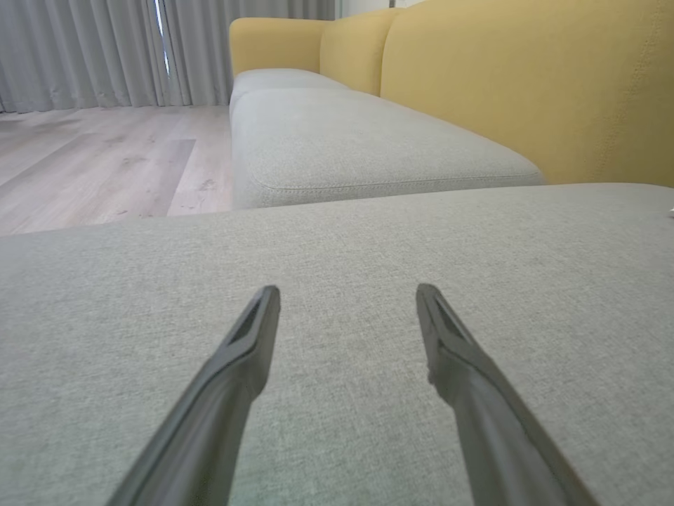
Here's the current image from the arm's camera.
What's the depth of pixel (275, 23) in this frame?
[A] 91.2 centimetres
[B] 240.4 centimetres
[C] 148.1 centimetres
B
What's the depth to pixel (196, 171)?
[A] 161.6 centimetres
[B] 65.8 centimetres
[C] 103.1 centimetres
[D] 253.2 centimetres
A
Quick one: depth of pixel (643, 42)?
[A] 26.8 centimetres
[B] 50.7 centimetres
B
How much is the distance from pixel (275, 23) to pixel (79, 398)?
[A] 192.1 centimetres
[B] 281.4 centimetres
B
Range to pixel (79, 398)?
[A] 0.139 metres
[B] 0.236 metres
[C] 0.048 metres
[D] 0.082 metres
A
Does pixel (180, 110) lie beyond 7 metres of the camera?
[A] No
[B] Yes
A
